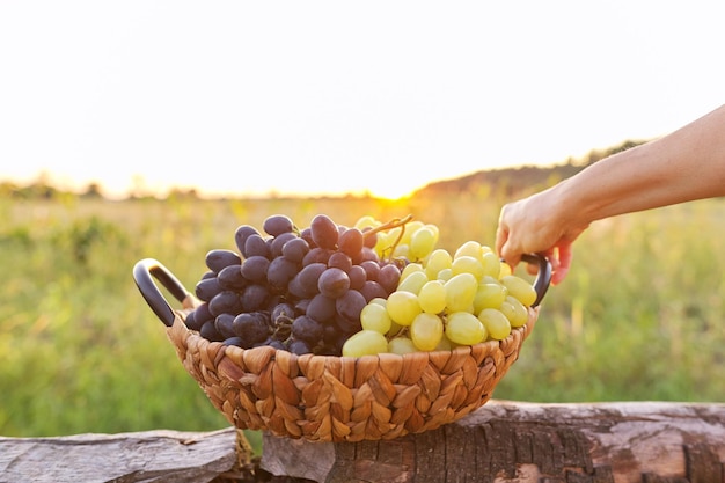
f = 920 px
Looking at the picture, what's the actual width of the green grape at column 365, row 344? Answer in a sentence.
A gripper closing on the green grape at column 365, row 344 needs an opening of about 2.0 centimeters.
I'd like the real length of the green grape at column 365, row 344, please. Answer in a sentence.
In real life, the green grape at column 365, row 344 is about 3.6 centimeters long.
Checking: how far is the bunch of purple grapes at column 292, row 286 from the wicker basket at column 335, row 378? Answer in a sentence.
Measured in 3D, the distance from the bunch of purple grapes at column 292, row 286 to the wicker basket at column 335, row 378 is 10.2 centimeters.
